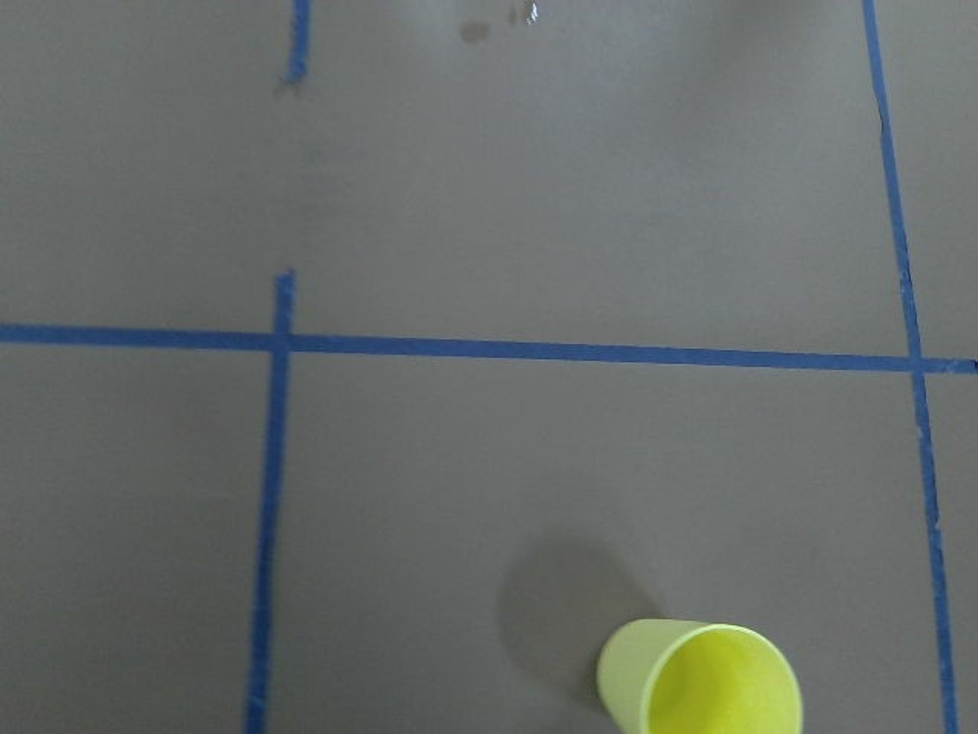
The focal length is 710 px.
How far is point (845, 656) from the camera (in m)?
0.410
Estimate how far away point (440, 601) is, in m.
0.369
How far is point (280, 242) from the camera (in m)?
0.383
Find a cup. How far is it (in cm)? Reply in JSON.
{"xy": [674, 676], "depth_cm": 38.2}
